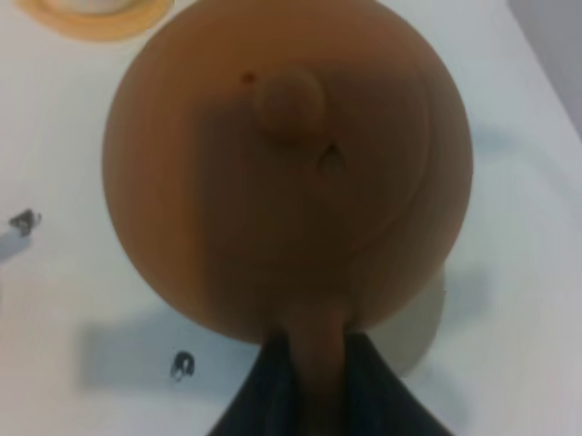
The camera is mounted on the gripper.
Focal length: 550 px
From the camera, how far is the cream saucer seen at (423, 331)?
a. 13.8 cm
b. 27.0 cm
-> b. 27.0 cm
What is the depth value of point (177, 416)?
a. 96.0 cm
b. 36.0 cm
c. 22.0 cm
d. 58.8 cm
-> c. 22.0 cm
Is point (433, 399) nearer than 20 cm to the camera or not?
a. Yes
b. No
-> b. No
